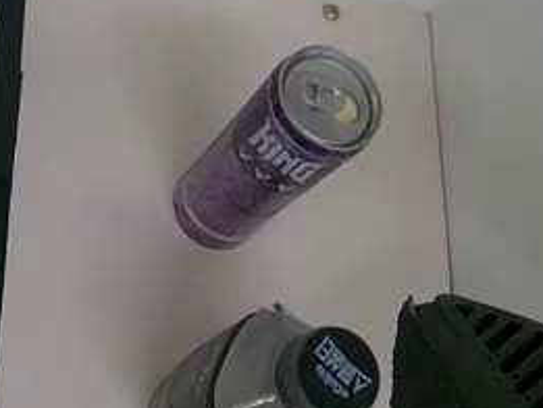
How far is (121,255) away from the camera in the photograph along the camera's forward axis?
483 mm

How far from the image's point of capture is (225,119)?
548 mm

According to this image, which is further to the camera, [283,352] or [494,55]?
[494,55]

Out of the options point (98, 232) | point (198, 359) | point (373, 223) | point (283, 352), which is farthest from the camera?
point (373, 223)

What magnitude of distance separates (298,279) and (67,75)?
0.195m

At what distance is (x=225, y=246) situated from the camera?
506mm

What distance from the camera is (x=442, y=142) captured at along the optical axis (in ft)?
2.026

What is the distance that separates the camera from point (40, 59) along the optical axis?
0.506 meters

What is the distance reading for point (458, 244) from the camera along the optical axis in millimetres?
582

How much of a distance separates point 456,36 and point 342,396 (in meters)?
0.371

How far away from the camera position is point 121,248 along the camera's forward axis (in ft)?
1.588

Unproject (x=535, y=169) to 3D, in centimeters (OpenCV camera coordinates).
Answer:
(16.1, -2.0, 52.8)

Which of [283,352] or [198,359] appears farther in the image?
[198,359]

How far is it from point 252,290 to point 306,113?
0.523 ft

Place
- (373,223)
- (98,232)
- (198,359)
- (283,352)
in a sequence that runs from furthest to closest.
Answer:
(373,223), (98,232), (198,359), (283,352)

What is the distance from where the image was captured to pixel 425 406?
0.105m

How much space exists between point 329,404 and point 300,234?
0.739ft

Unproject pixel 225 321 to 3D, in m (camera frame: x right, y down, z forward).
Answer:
(-0.029, 0.072, 0.496)

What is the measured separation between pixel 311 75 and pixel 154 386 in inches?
7.77

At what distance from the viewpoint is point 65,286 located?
461 mm

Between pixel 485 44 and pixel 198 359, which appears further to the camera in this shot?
pixel 485 44

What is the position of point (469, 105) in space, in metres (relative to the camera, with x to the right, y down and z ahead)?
(0.136, -0.068, 0.598)

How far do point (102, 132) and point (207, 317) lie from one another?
0.432 feet
